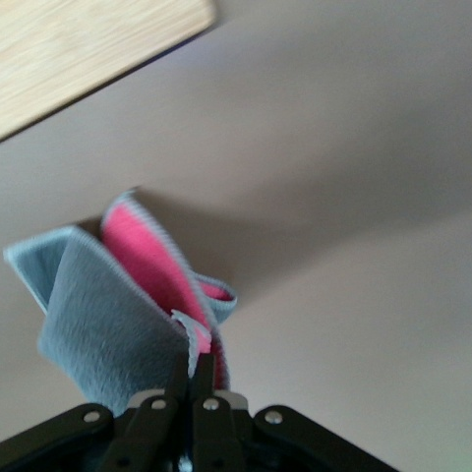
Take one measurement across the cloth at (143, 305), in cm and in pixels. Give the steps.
Real span ~ 11.7 cm
Edges: (41, 352), (208, 276)
Apparent span = sqrt((208 - 41)**2 + (352 - 276)**2) = 183 px
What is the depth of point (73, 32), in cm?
19.7
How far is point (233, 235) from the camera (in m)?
0.263
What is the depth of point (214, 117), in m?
0.228
